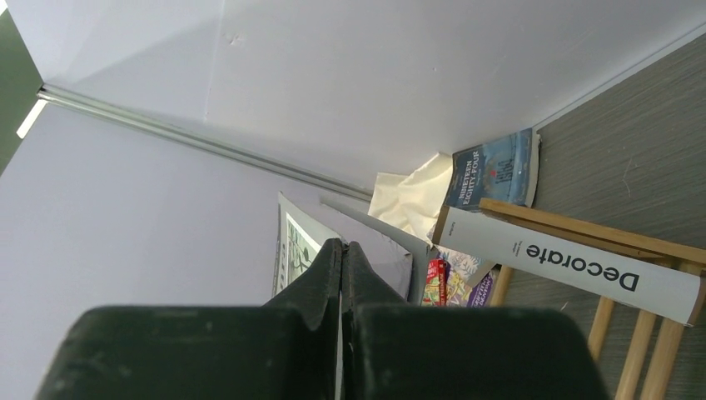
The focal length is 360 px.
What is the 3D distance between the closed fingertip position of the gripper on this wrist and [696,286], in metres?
0.31

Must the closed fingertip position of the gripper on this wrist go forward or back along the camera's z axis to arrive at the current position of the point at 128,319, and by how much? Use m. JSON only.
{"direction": "back", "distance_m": 0.116}

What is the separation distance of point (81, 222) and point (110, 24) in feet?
1.36

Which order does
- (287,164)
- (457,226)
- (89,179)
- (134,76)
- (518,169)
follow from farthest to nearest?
(287,164) → (89,179) → (134,76) → (518,169) → (457,226)

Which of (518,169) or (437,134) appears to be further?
(437,134)

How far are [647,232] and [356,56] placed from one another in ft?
1.61

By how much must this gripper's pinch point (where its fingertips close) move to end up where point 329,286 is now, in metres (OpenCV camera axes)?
(-0.002, 0.003, -0.055)

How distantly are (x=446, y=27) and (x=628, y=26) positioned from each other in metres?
0.24

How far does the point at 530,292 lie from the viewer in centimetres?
58.6

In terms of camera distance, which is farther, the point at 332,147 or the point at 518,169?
the point at 332,147

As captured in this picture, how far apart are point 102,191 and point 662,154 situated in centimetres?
101.7

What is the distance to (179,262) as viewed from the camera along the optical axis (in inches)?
32.24

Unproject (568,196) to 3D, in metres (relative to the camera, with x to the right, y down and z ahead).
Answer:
(0.352, -0.013, 0.572)

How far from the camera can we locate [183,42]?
0.63m

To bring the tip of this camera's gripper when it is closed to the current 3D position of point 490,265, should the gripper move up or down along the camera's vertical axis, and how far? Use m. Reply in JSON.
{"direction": "down", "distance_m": 0.090}

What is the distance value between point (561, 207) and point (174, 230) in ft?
2.61

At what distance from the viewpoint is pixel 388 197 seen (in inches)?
37.85

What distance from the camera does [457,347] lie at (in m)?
0.03

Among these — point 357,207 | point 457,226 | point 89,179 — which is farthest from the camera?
point 357,207

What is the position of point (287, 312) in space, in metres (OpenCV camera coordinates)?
(-0.007, 0.012, 0.039)

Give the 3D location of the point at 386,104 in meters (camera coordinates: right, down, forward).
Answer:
(0.075, -0.197, 0.708)

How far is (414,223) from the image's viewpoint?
89.8 cm

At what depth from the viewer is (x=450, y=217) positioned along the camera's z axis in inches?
14.62

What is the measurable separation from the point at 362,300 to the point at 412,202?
84.3 cm

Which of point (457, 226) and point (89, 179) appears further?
point (89, 179)

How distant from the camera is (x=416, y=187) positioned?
0.91 m

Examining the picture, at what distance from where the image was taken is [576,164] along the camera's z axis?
57.3 cm
